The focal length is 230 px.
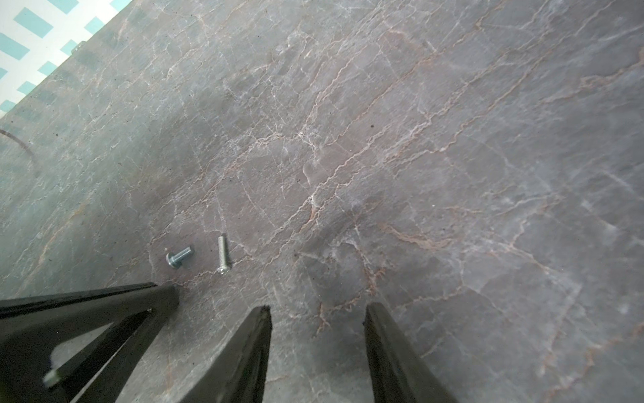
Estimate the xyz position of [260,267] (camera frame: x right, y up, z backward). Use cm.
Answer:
(-3.5, -4.2, -13.8)

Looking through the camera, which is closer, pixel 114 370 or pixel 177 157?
pixel 114 370

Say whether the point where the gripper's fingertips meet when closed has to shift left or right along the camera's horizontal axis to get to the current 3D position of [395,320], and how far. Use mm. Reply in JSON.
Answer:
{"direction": "right", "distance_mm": 37}

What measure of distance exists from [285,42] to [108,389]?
0.231m

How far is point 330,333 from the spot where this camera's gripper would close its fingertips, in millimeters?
25

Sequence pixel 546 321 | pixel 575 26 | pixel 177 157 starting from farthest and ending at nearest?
pixel 177 157 → pixel 575 26 → pixel 546 321

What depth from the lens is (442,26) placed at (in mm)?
139

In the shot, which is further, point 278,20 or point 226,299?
point 278,20

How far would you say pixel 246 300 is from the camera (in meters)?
0.136

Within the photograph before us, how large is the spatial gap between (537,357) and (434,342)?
1.40 inches

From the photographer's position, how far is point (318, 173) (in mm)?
142

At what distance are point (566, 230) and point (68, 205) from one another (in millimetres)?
395

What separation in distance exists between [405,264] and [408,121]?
2.93 inches

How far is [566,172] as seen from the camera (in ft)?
0.323

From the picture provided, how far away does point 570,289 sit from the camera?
0.088 m

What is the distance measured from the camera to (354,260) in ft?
0.394

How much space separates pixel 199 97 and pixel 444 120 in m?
0.201

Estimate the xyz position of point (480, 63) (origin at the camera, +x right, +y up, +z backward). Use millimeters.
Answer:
(91, 68, -124)

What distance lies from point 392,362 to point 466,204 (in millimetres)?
76

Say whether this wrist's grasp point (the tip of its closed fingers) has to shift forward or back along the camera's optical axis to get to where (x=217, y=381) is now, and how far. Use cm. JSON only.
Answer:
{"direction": "back", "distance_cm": 3.3}

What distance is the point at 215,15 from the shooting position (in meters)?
0.236

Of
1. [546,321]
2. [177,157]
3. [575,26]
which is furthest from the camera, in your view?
[177,157]

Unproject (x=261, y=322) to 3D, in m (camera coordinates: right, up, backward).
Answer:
(-0.023, -0.048, -0.091)

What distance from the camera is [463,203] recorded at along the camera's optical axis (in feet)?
0.358

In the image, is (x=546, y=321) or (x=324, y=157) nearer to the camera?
(x=546, y=321)

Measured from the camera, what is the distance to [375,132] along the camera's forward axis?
0.135m

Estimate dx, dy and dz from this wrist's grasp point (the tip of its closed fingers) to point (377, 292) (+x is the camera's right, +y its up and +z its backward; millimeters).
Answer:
(29, 6, -17)
